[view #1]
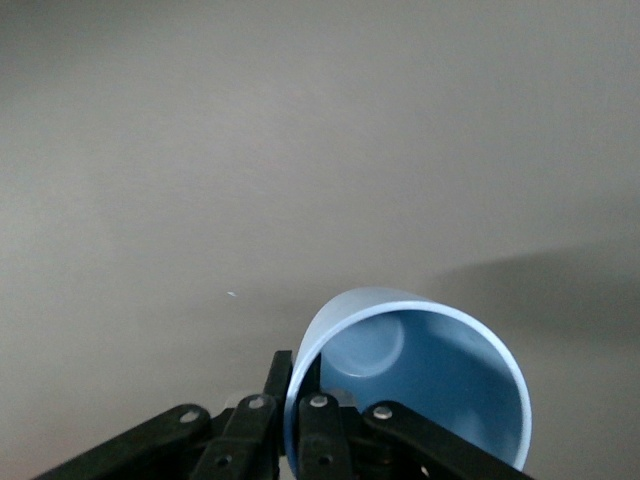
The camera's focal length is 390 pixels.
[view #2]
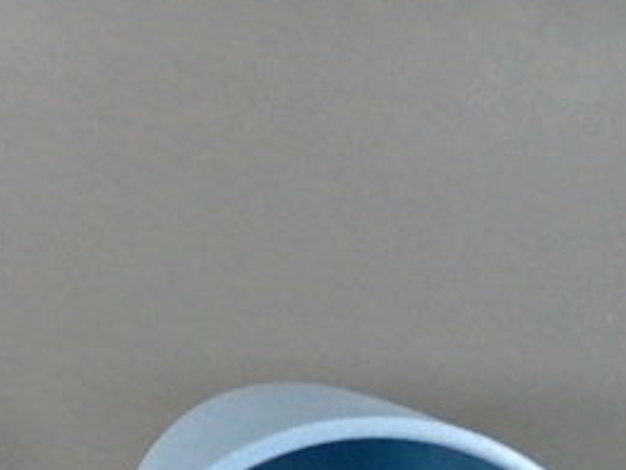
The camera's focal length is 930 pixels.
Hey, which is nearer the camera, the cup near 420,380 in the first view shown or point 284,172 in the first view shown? cup near 420,380 in the first view shown
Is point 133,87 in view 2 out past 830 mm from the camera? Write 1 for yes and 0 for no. 0
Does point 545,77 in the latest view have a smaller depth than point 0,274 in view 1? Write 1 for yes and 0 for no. 1
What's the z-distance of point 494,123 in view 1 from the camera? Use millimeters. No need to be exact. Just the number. 277
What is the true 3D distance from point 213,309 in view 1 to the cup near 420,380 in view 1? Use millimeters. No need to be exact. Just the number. 268
